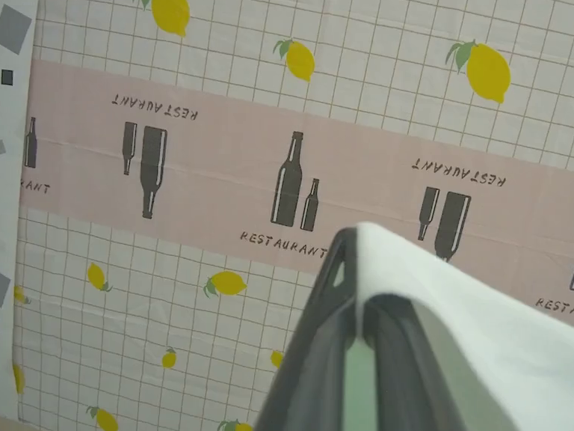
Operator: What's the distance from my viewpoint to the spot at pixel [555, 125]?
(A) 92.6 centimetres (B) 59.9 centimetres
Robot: (B) 59.9 centimetres
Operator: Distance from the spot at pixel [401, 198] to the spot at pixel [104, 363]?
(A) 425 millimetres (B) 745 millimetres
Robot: (B) 745 millimetres
